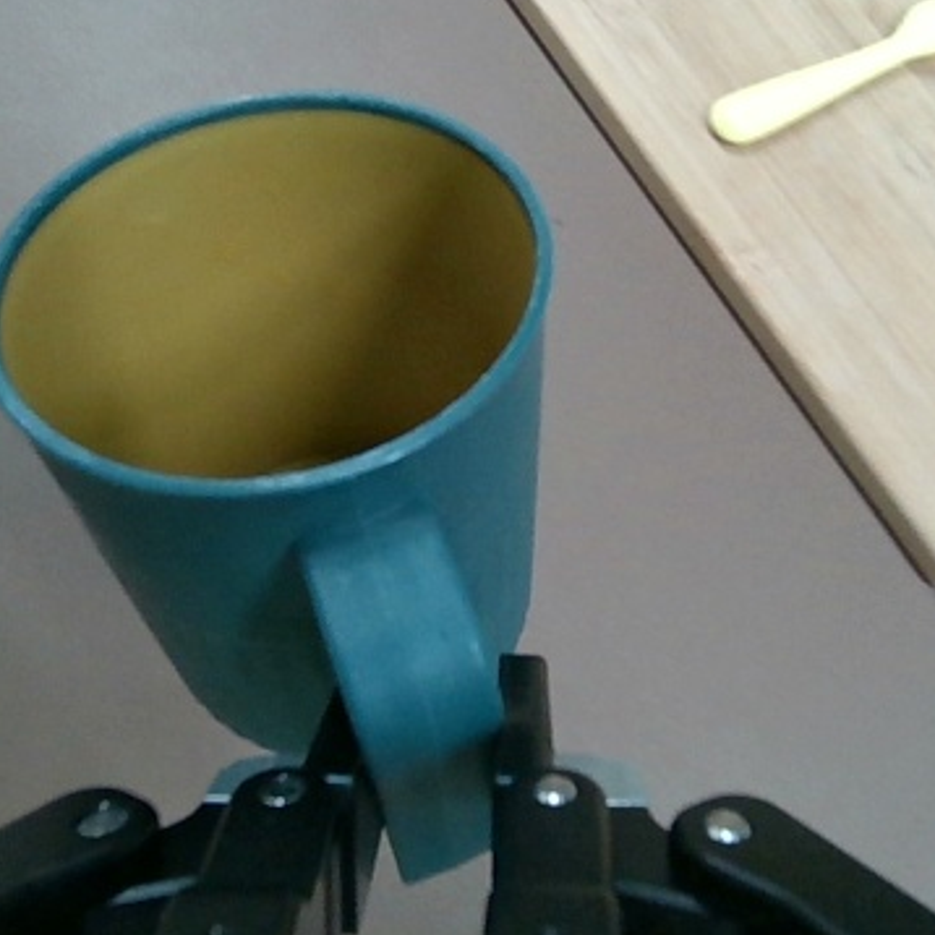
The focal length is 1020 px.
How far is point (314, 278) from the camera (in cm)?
18.6
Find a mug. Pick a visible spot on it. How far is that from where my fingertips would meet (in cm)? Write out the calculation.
Where the fingertips would meet: at (443, 754), depth ≈ 16.4 cm
Mug: at (265, 322), depth ≈ 18.9 cm
Ahead = object depth - fingertip depth = 18.9 - 16.4 = 2.5 cm
Right of the fingertips ≈ -3.5 cm
Down from the fingertips ≈ -7.1 cm
Distance = sqrt(ahead^2 + right^2 + down^2) = sqrt(2.5^2 + (-3.5)^2 + (-7.1)^2) = 8.3 cm
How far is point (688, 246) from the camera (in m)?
0.422
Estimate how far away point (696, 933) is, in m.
0.107
